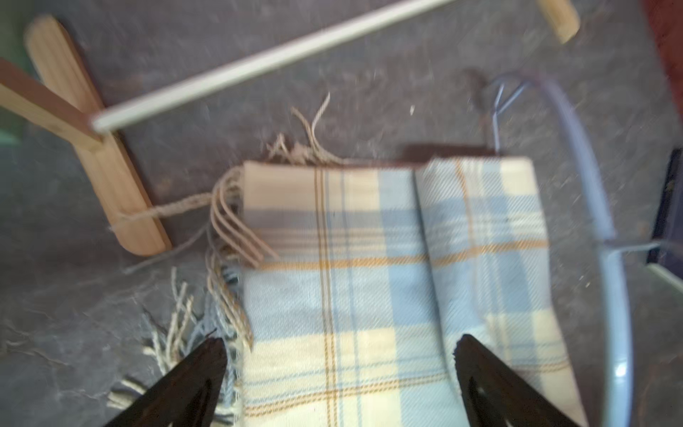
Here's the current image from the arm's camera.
> Looking at this frame, how far are the fingertips from the thin bar at [169, 96], in centimetres? Just the number.
24.2
